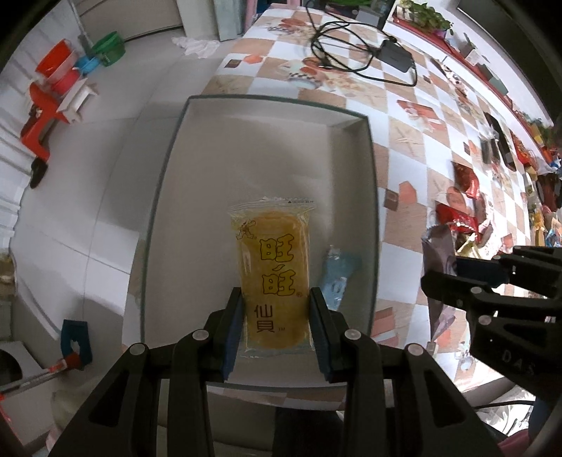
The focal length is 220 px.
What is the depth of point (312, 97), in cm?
23.8
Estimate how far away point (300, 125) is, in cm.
22.8
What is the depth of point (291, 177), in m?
0.217
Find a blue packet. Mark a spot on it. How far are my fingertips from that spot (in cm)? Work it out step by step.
Where the fingertips would meet: pixel (275, 296), depth ≈ 13.1 cm
Blue packet: pixel (337, 272), depth ≈ 19.4 cm
Forward = object depth − fingertip depth = 19.4 − 13.1 = 6.3 cm
Right of the fingertips ≈ 5.8 cm
Down from the fingertips ≈ -0.4 cm
Distance = √(forward² + right² + down²) = √(6.3² + 5.8² + (-0.4)²) = 8.6 cm
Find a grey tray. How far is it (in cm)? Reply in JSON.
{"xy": [260, 102], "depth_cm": 20.3}
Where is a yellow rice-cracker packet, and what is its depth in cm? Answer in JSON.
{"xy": [273, 274], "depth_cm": 10.8}
